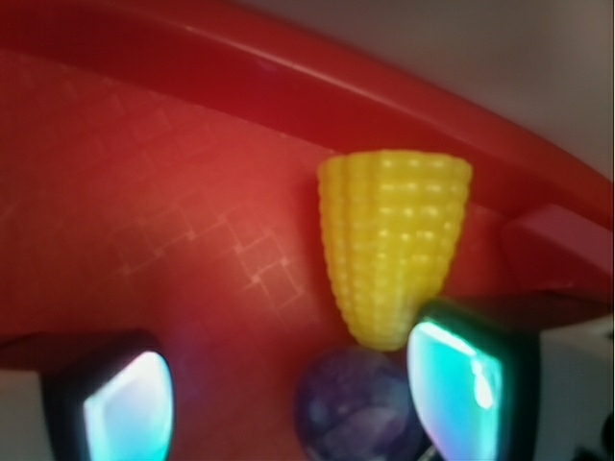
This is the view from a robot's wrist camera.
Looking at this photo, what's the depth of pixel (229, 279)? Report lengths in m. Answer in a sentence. The depth is 0.077 m.
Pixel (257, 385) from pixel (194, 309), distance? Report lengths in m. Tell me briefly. 0.024 m
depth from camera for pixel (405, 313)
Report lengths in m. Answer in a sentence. Its depth is about 0.064 m.
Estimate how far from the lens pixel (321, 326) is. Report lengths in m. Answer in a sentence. That's 0.081 m.
